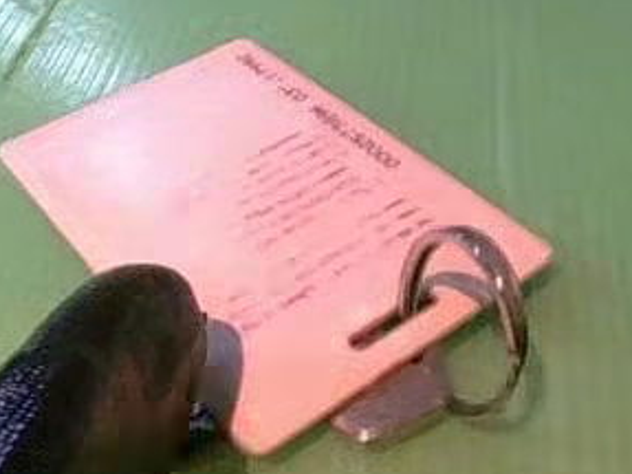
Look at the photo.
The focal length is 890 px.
Check if the spot at <285, 175> is closer to camera than the spot at <311, 80>. (yes/no)
Answer:
Yes.
Which object has the greater depth, the spot at <558, 259> or the spot at <439, 31>?
Answer:
Looks like the spot at <439, 31>.
What is the direct line distance between the spot at <439, 31> and the spot at <529, 289>?
Answer:
It comes to 73 mm.
Need to know the nearer one: the spot at <122, 404> or the spot at <529, 289>.
Answer:
The spot at <122, 404> is nearer the lens.
Need depth of the spot at <573, 212> from the camera.
Answer:
I'd estimate 136 mm.
